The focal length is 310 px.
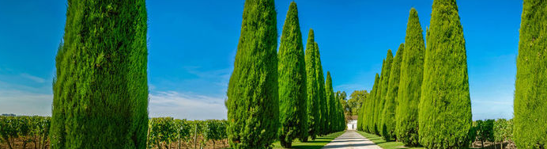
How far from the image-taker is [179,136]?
18.2 metres

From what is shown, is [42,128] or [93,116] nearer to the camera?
[93,116]

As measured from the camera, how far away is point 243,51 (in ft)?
41.3

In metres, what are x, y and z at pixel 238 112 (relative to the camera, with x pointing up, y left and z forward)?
(-1.49, 1.30, 11.91)

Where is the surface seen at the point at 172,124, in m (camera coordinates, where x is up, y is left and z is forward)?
(-2.96, 5.87, 18.71)

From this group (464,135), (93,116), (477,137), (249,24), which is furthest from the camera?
(477,137)

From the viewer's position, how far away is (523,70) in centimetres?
738

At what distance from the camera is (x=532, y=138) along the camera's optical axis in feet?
22.4

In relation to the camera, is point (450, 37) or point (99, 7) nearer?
point (99, 7)

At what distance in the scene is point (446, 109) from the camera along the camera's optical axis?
36.7 feet

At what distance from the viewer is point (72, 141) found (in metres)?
6.41

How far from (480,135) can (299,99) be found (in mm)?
11212

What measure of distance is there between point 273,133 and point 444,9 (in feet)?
28.5

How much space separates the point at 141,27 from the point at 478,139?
20.3 meters

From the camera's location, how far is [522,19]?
25.4 ft

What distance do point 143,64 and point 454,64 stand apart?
35.8 ft

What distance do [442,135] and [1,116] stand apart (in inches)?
1001

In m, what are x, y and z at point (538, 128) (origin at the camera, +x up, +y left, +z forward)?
(-1.29, -6.33, 6.72)

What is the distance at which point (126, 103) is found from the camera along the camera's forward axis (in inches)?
273

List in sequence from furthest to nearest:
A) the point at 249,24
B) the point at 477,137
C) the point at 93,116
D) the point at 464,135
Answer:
the point at 477,137
the point at 249,24
the point at 464,135
the point at 93,116

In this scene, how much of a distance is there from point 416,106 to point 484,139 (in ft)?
21.0

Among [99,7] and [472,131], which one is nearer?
[99,7]

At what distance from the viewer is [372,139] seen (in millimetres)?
28257
